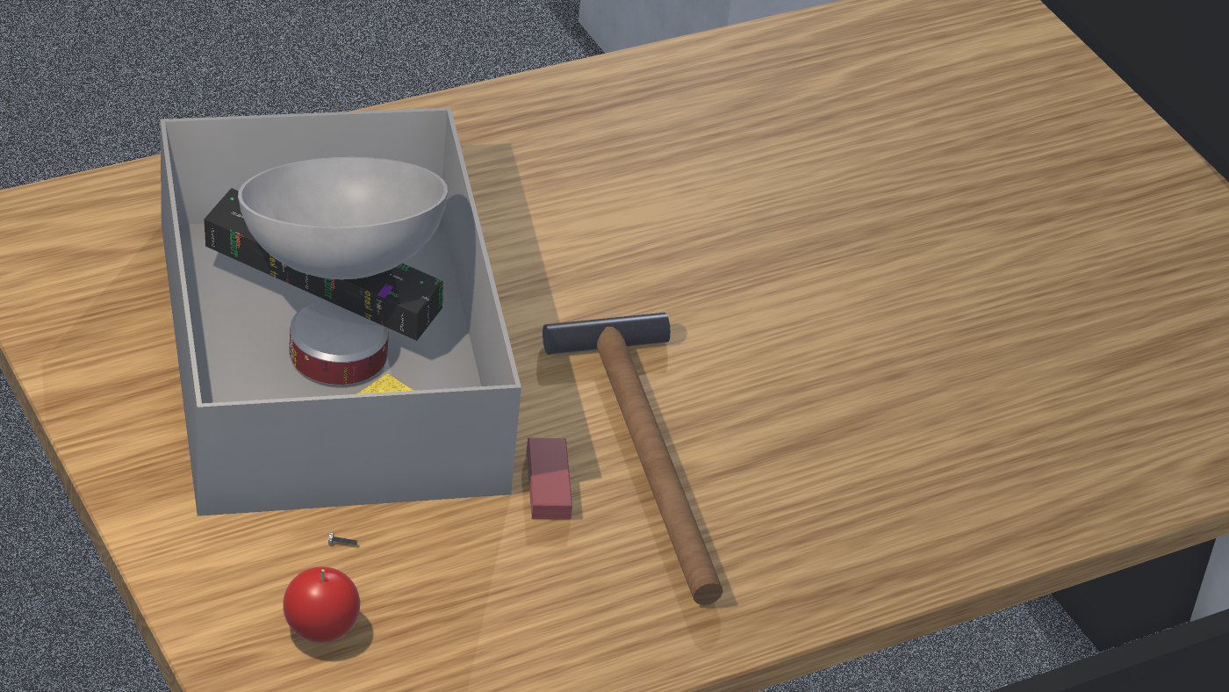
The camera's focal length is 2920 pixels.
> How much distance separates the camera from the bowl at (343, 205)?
It's 8.4 feet away.
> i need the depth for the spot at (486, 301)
8.1 feet.
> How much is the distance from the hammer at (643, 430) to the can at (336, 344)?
Roughly 0.9 feet.
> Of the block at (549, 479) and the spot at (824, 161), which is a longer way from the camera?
The spot at (824, 161) is further away.
